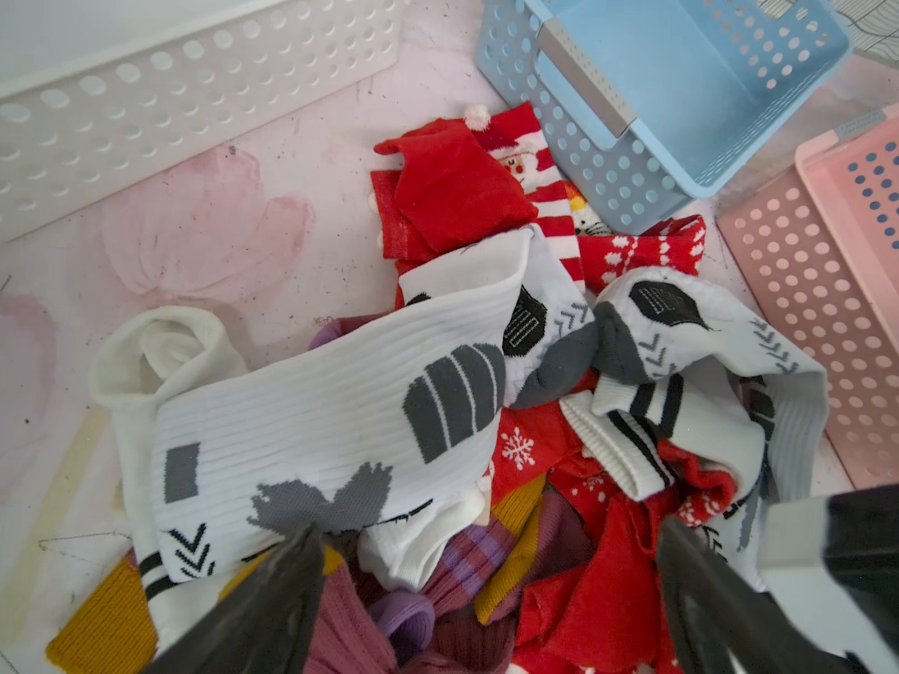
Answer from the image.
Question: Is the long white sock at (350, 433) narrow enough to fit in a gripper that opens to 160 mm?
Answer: Yes.

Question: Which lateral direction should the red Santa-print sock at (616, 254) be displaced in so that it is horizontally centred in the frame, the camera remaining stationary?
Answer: Left.

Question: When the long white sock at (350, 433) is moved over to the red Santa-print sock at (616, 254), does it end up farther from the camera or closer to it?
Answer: Farther.

